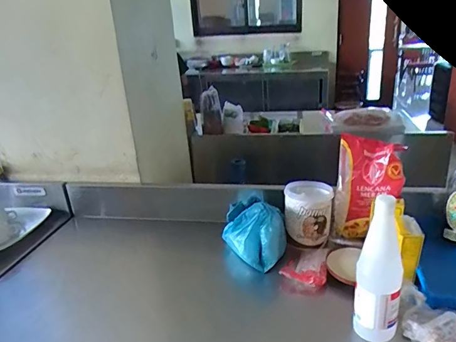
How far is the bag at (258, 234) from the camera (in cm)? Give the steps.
Edges: (256, 196), (256, 270)
True span ≈ 16.7 cm
Apparent span = 270 - 196 = 74 px
Focal length ≈ 400 px
Depth = focal length · true span / apparent span = 400 · 16.7 / 74 = 90.3 cm
